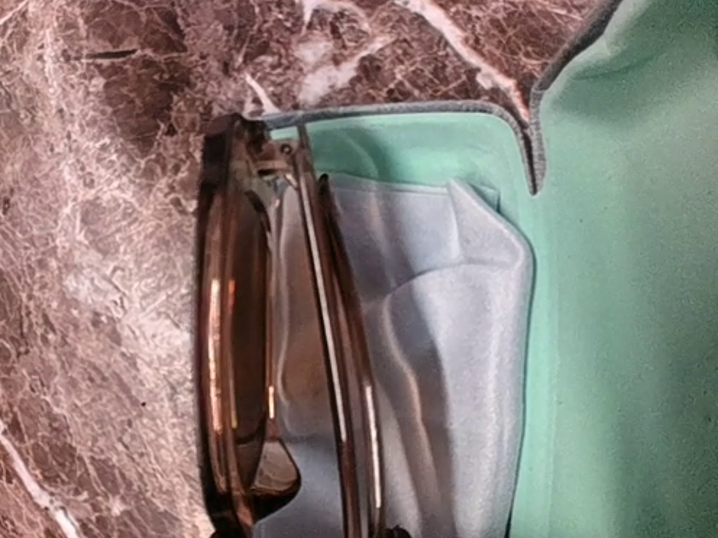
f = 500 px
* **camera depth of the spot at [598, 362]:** 8.3 cm
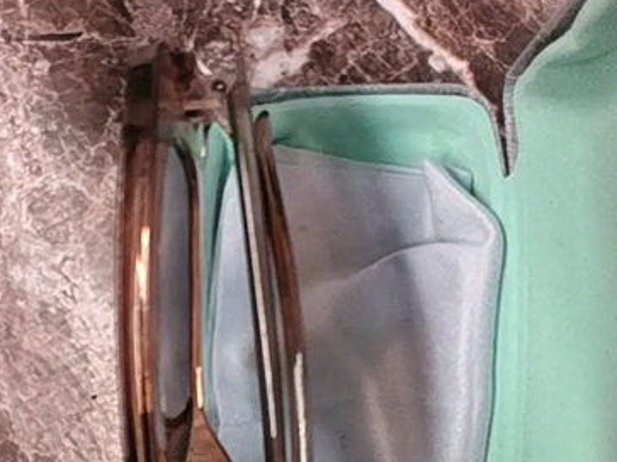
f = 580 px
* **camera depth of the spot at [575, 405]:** 9.6 cm
